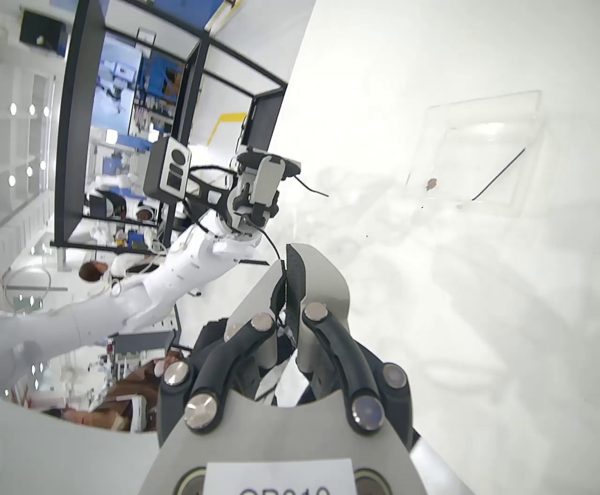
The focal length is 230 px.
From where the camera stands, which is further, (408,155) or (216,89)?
(216,89)

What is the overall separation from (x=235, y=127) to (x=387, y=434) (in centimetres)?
282.9

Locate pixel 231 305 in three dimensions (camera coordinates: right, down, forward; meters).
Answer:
(-0.471, 0.456, 1.929)

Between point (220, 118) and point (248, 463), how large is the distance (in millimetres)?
3432

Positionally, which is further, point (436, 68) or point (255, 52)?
point (255, 52)

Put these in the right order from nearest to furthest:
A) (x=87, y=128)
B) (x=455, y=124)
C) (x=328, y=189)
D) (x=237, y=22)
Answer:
(x=455, y=124) → (x=328, y=189) → (x=87, y=128) → (x=237, y=22)

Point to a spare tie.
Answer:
(499, 174)

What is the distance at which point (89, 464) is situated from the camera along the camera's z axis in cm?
26.6

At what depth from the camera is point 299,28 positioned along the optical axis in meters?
1.62

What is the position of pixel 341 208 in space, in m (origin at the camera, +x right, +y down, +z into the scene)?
(0.084, -0.066, 0.357)

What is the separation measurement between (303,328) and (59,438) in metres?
0.41

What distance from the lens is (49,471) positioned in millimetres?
232

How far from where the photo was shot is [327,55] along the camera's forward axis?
0.41 meters

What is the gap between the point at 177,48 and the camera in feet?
9.90

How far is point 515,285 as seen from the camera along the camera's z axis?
18.7 centimetres

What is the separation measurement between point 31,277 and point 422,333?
5.66 meters

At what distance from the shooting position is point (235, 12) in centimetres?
289.3

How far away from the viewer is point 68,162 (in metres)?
0.72
